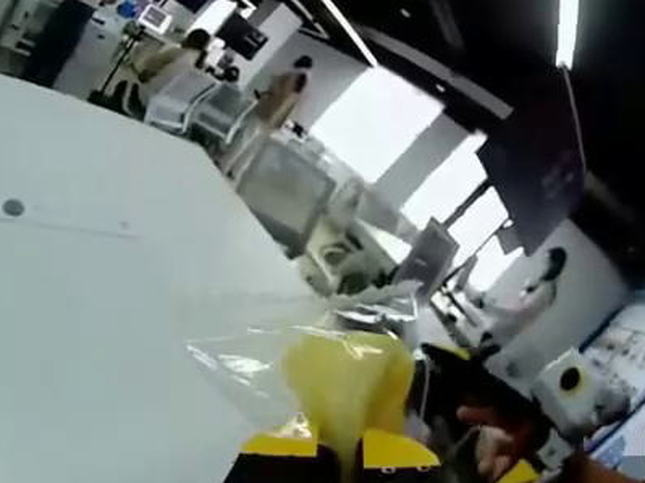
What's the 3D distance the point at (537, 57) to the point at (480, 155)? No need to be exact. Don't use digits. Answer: Two hundred forty-one centimetres
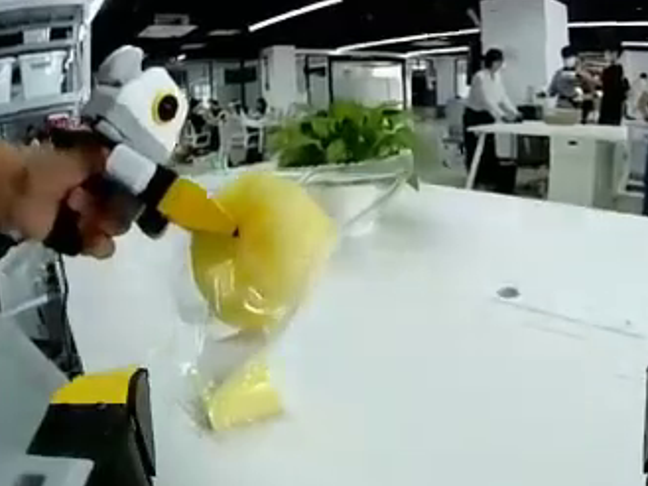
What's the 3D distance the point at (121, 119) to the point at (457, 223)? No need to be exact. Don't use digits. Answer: Ninety-one centimetres
